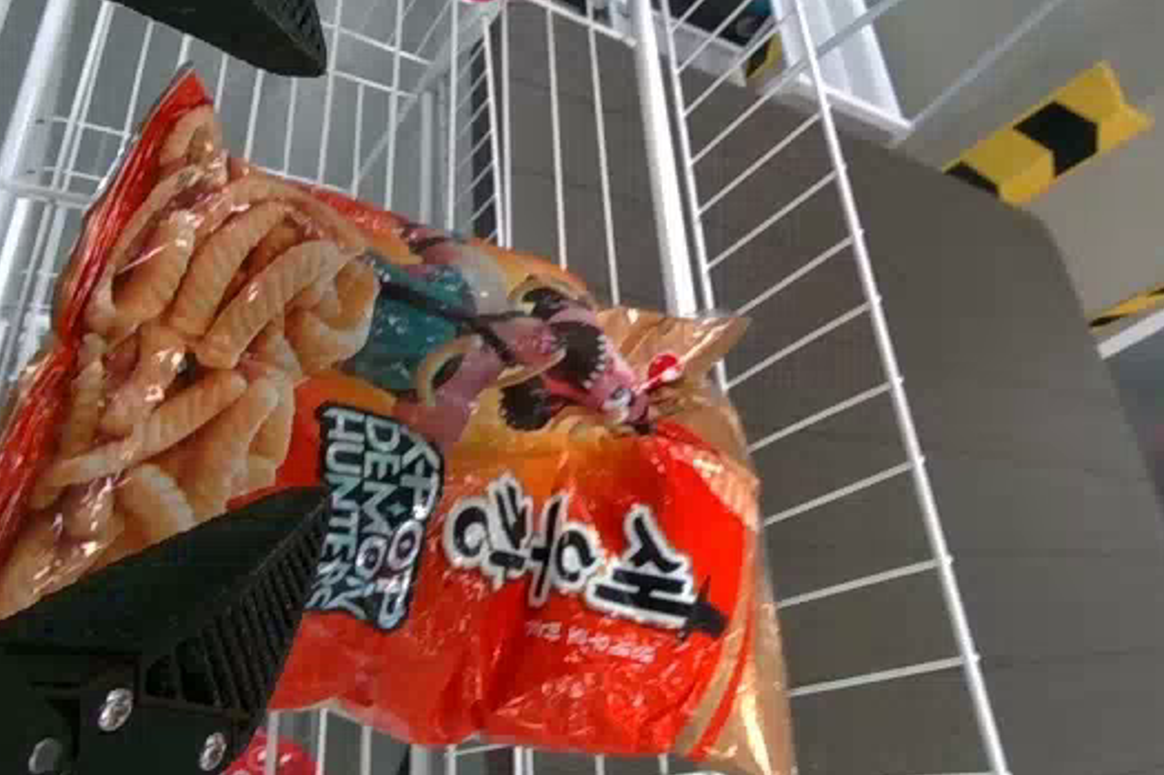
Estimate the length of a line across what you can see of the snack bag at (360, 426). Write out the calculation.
Real size: about 19.6 cm
Edges: (53, 340), (756, 538)
Size in pixels = sqrt((756 - 53)^2 + (538 - 340)^2) = 730 px
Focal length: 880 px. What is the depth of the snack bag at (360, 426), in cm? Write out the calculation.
Distance = focal length * real size / size in pixels = 880 * 19.6 / 730 = 23.6 cm
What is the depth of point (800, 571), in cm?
57.6
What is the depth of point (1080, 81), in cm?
137.2
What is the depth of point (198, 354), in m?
0.206
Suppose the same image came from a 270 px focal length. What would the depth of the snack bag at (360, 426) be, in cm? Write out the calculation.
Distance = focal length * real size / size in pixels = 270 * 19.6 / 730 = 7.2 cm
